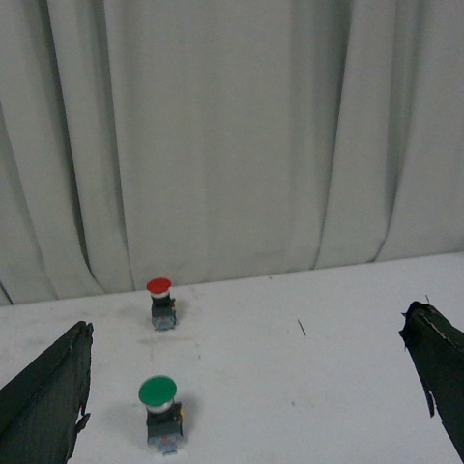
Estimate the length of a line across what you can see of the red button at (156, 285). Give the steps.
Real span ≈ 3.7 cm
Edge pixels: (146, 285), (170, 285)
Apparent span = 170 - 146 = 24 px
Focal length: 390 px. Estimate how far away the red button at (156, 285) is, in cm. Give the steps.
Depth = focal length × real span / apparent span = 390 × 3.7 / 24 = 60.1 cm
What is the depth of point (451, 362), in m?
0.083
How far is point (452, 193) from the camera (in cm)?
65.7
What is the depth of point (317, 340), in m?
0.543
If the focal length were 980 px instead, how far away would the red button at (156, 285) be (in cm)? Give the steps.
Depth = focal length × real span / apparent span = 980 × 3.7 / 24 = 151.1 cm
